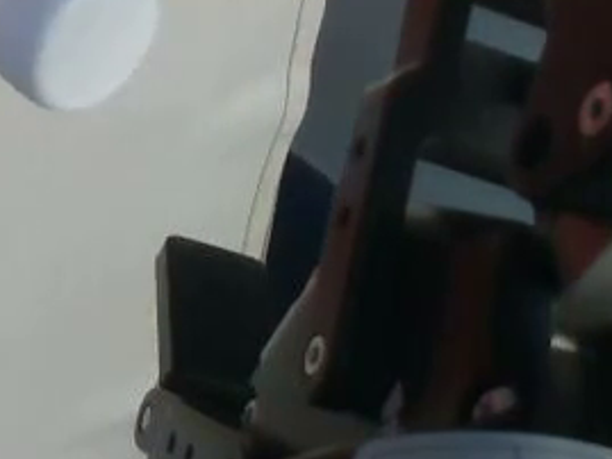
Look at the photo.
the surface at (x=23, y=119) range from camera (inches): 24
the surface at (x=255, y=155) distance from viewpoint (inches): 31
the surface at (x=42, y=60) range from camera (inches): 9
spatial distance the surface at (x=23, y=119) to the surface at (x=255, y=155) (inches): 8
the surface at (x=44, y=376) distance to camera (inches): 30
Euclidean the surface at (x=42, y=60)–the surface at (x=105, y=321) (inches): 22
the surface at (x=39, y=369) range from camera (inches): 30
